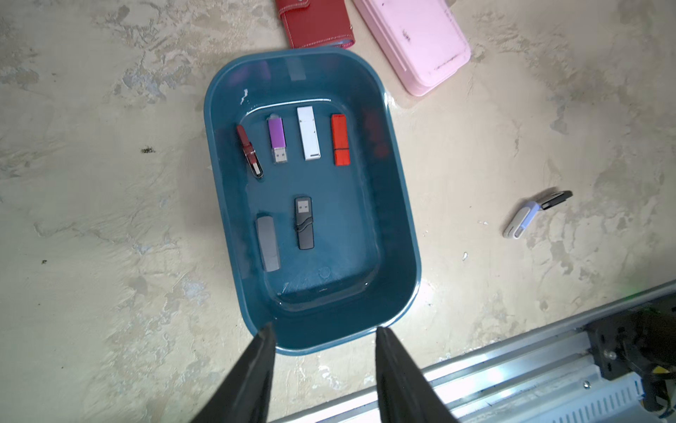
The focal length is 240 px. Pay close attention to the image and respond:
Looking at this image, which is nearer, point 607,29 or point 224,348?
point 224,348

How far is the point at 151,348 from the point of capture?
234 mm

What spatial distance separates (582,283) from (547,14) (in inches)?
14.82

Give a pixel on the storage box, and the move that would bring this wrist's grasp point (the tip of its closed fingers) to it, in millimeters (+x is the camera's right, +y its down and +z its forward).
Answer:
(395, 212), offset (67, -44, 149)

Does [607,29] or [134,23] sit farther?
[607,29]

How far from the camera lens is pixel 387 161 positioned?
241 millimetres

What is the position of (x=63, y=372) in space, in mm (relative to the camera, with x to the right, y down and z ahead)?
(-248, 145, 220)

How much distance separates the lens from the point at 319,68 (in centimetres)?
23.3

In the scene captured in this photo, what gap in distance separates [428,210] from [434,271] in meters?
0.071

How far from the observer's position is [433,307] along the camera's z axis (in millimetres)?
292

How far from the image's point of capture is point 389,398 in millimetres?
79

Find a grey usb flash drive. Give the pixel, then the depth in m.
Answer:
(268, 244), 0.250 m

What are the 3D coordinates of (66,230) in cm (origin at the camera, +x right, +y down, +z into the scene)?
(-25.4, 2.2, 22.7)

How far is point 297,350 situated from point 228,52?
295 mm

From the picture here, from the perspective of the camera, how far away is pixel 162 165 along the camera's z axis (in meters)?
0.247

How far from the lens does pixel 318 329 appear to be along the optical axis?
22.3cm

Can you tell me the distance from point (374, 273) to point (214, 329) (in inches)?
7.08

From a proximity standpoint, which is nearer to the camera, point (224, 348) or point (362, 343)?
point (224, 348)

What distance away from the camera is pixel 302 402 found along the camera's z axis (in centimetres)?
25.4
